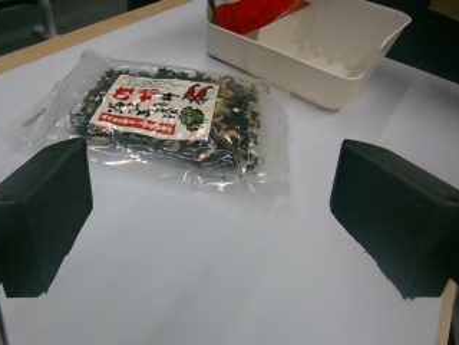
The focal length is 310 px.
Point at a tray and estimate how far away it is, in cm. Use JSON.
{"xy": [319, 55], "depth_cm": 47.6}
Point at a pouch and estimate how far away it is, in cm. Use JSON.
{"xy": [251, 15], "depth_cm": 40.2}
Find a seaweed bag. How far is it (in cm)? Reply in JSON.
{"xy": [168, 120], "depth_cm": 31.8}
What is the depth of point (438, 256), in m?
0.069
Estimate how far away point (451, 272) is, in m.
0.068
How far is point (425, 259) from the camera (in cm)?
7.0
